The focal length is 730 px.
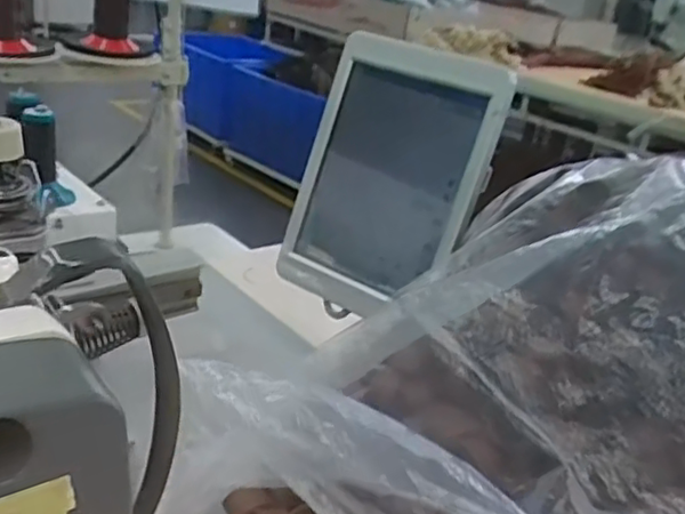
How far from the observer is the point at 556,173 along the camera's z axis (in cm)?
59.4

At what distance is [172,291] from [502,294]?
1.042ft

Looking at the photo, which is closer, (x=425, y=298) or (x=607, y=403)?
(x=607, y=403)

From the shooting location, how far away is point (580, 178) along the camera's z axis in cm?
54.7

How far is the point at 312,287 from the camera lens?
605mm

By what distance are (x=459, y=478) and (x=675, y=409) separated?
0.123 m

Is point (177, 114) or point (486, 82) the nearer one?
point (486, 82)

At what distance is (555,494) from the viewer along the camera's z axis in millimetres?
301

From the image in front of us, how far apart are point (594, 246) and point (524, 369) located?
0.086 m

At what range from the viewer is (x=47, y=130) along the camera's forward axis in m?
0.736

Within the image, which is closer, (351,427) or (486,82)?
(351,427)

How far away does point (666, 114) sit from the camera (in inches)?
100.48

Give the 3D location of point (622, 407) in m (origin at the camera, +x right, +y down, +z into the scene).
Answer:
(0.131, 0.070, 0.340)

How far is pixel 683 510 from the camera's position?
0.313 meters

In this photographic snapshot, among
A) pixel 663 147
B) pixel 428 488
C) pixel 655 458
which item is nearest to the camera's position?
pixel 428 488

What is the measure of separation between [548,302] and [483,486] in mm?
134

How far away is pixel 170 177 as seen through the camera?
3.414 ft

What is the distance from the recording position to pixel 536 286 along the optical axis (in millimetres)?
384

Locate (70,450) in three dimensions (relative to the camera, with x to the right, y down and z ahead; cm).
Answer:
(-5.2, 3.7, 14.0)

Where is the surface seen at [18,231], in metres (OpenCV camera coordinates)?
(-0.118, -0.009, 0.264)

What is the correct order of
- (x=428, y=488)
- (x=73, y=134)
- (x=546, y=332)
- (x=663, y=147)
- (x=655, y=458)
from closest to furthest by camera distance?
(x=428, y=488) < (x=655, y=458) < (x=546, y=332) < (x=73, y=134) < (x=663, y=147)

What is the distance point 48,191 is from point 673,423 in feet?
2.116

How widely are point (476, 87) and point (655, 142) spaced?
2.375 meters
